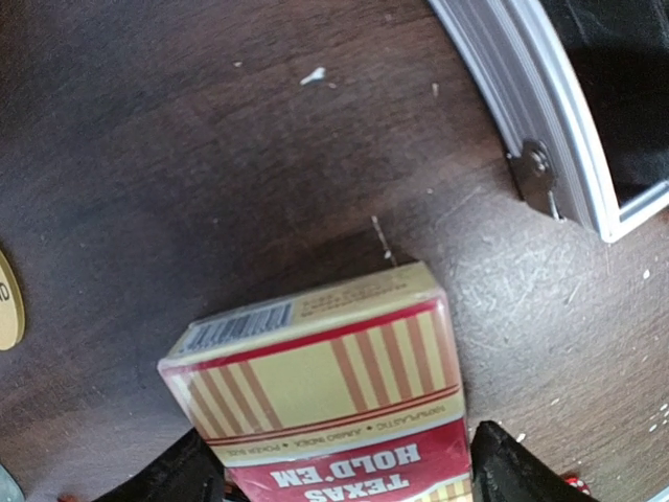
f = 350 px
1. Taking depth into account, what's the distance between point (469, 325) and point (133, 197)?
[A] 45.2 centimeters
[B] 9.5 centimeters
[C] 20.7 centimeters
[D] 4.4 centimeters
B
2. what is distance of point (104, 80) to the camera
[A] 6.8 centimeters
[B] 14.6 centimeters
A
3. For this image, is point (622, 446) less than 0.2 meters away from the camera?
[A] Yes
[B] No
A
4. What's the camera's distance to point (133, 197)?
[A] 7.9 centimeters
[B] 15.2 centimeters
A
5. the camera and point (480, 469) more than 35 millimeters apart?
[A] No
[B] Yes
B
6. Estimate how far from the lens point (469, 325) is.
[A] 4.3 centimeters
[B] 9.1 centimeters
B
